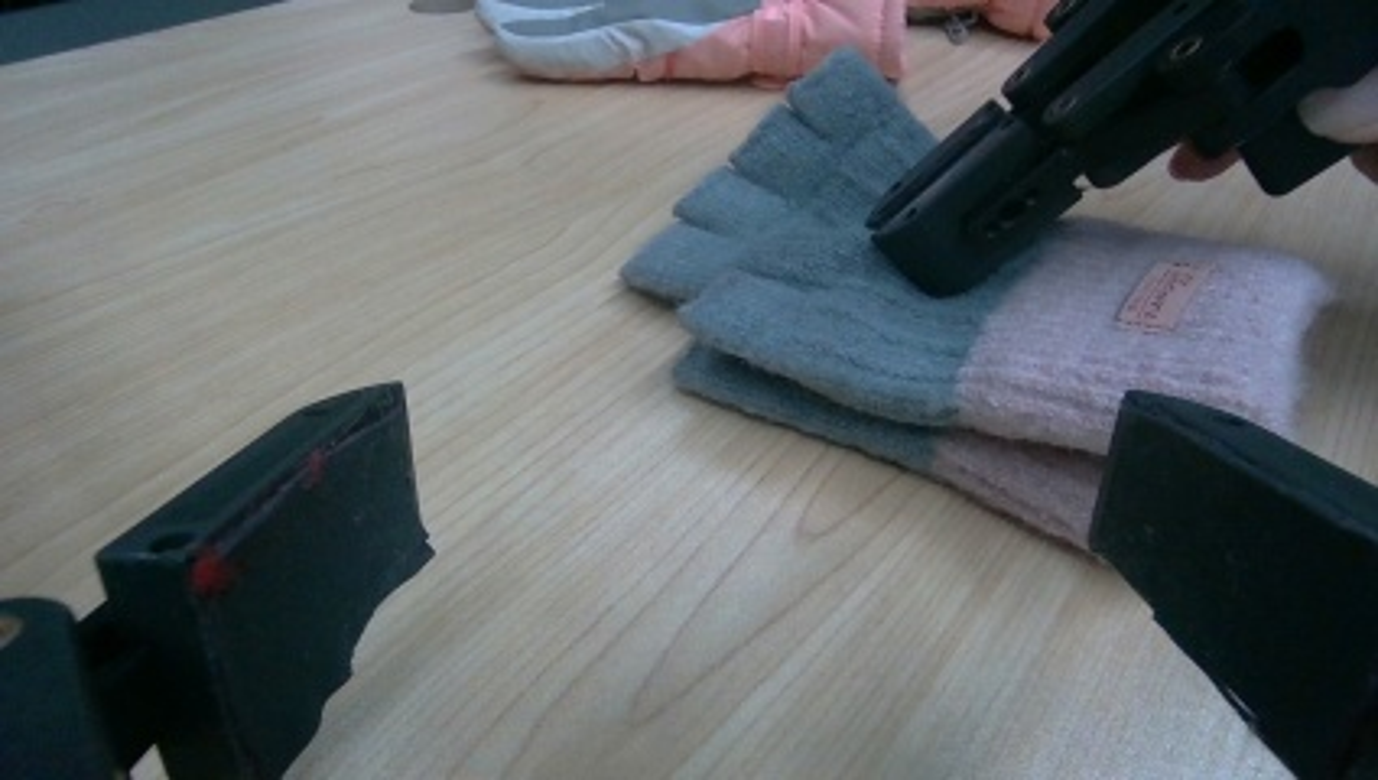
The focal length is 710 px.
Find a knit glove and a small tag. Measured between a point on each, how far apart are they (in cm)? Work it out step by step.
Knit glove: at (567, 40), depth ≈ 31.3 cm
Small tag: at (1161, 300), depth ≈ 14.5 cm
Difference across the image ≈ 20.5 cm
Depth difference = 31.3 - 14.5 = 16.8 cm
Total distance = sqrt(difference across the image^2 + depth difference^2) = sqrt(20.5^2 + 16.8^2) = 26.5 cm
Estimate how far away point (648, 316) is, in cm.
20.1
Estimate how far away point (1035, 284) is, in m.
0.162
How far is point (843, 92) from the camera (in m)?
0.200
